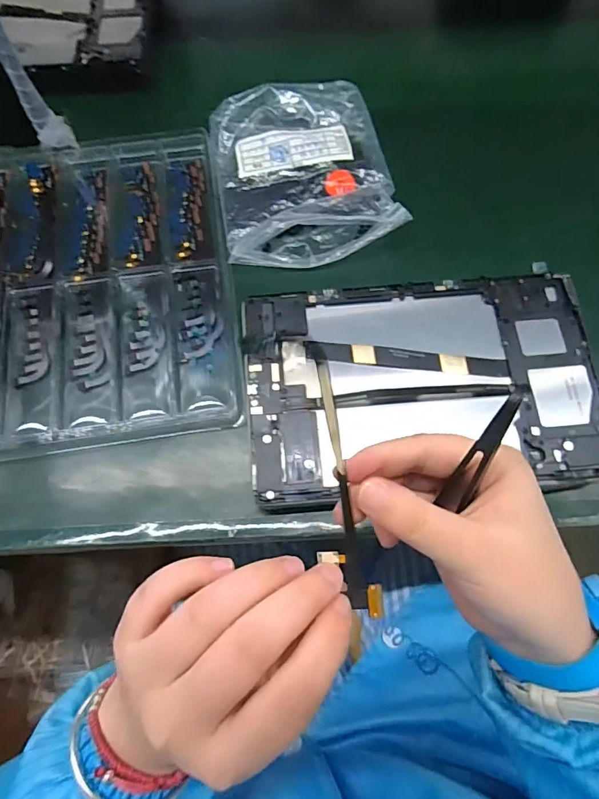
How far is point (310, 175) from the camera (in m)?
0.363
